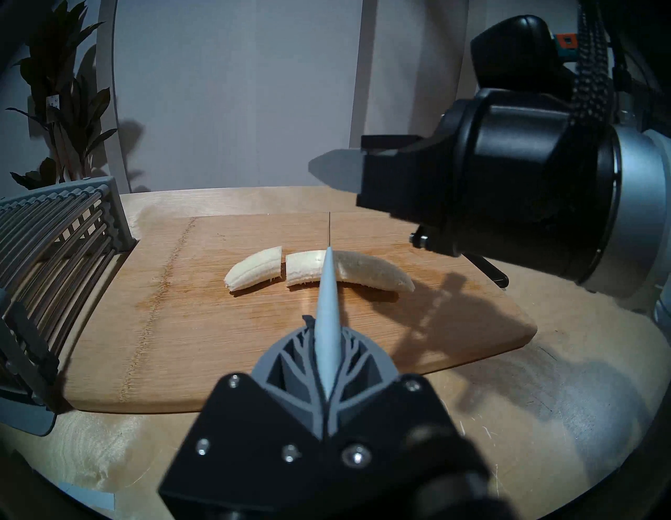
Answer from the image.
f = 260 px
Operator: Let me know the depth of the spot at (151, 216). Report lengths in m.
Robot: ~0.366 m
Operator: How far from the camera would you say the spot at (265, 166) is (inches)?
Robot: ~55.0 in
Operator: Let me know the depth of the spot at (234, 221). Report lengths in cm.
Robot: ~32.8 cm
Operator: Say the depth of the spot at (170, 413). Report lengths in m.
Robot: ~0.141 m
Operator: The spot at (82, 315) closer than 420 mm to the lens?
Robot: Yes
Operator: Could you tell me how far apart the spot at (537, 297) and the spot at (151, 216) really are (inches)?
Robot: ~21.1 in
